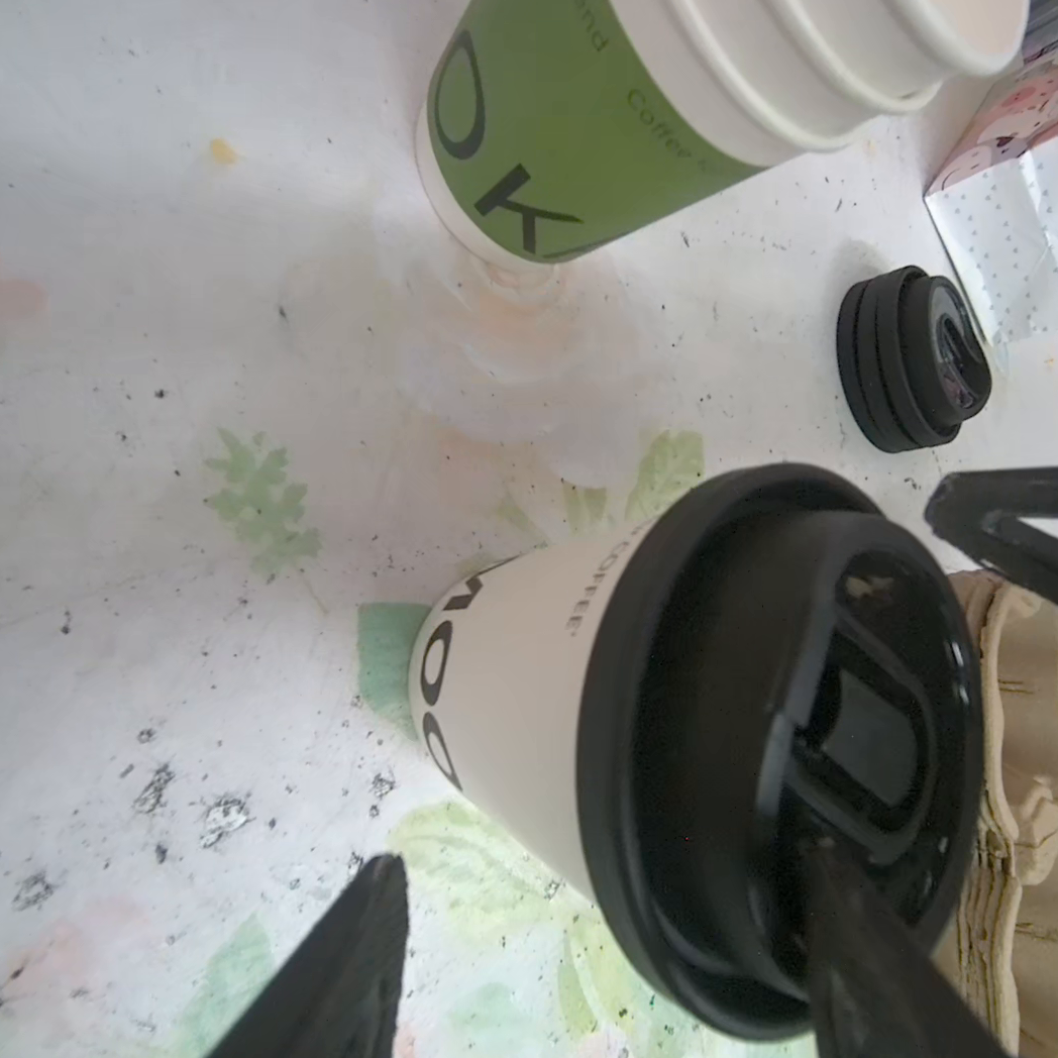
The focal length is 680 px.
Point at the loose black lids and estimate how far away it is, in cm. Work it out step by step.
Position in the image: (913, 357)
Opposite edges: (884, 274), (937, 446)
Apparent size = √((937 − 884)² + (446 − 274)²) = 180 px
Actual size ≈ 8.6 cm
Distance = focal length × actual size / apparent size = 680 × 8.6 / 180 = 32.5 cm
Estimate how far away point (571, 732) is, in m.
0.10
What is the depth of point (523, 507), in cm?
21.8
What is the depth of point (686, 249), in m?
0.28
